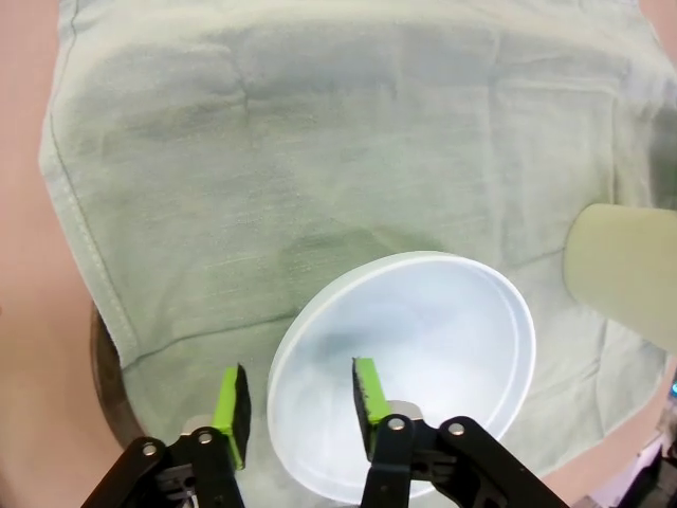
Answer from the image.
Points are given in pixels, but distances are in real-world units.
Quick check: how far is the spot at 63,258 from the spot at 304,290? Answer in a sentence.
That's roughly 11.4 cm.
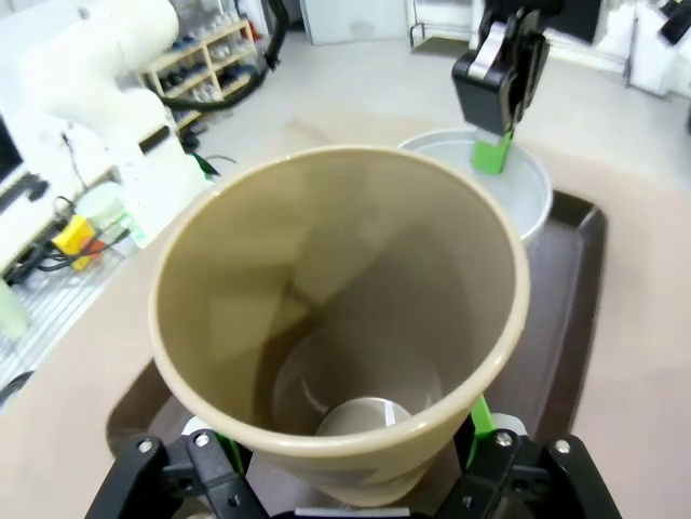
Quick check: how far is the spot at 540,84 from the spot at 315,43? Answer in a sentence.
That's roughly 252.8 cm.
